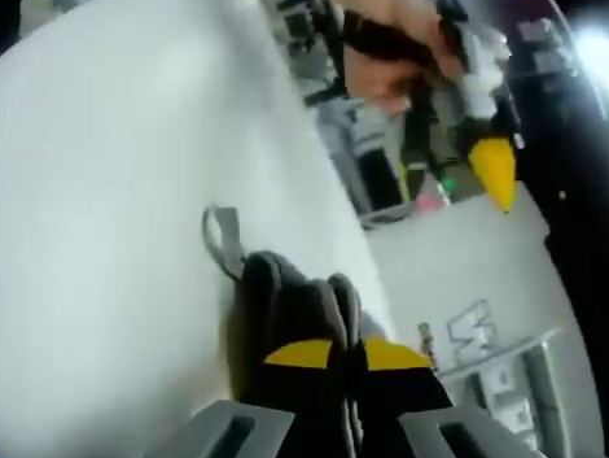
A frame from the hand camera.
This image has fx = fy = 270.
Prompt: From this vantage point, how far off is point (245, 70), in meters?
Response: 0.230 meters.

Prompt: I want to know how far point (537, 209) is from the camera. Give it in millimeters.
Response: 2213 millimeters.

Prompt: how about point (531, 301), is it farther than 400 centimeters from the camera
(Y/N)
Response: N.

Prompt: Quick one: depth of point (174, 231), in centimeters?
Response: 10.2 centimeters.

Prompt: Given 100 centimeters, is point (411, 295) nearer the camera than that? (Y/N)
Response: N.

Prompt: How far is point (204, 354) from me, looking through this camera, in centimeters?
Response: 9.4 centimeters.

